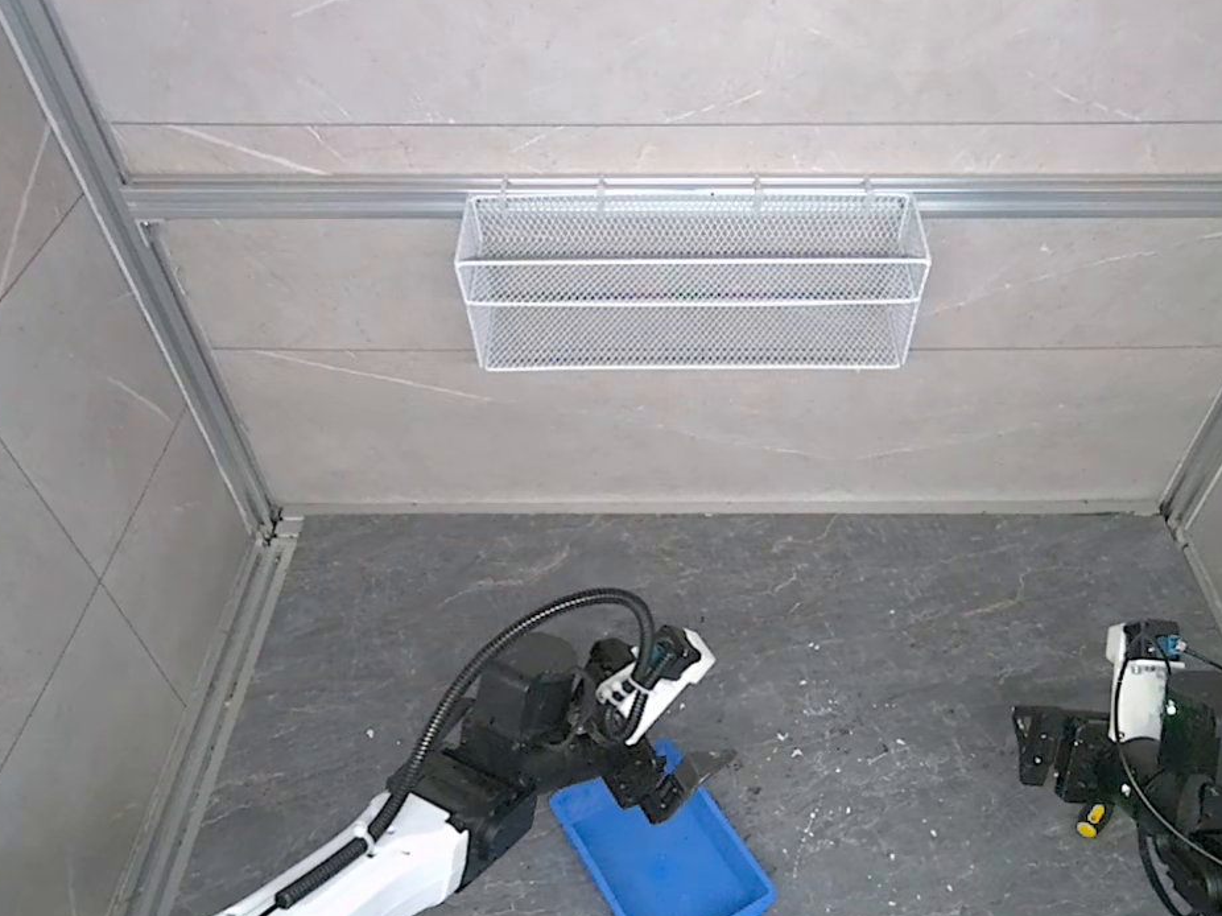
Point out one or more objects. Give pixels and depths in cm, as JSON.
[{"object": "white wire mesh basket", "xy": [535, 297], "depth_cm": 95.9}]
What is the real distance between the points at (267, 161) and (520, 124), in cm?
25.1
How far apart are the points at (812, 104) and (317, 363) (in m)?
0.609
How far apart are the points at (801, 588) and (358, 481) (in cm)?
58.3
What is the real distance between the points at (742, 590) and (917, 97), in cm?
54.8
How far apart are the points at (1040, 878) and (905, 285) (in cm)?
58.3
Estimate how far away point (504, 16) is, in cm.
82.5
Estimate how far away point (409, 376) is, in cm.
111.9
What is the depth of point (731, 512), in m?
1.241
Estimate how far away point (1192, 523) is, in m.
1.272
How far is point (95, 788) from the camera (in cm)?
92.7
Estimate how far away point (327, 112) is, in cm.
89.0
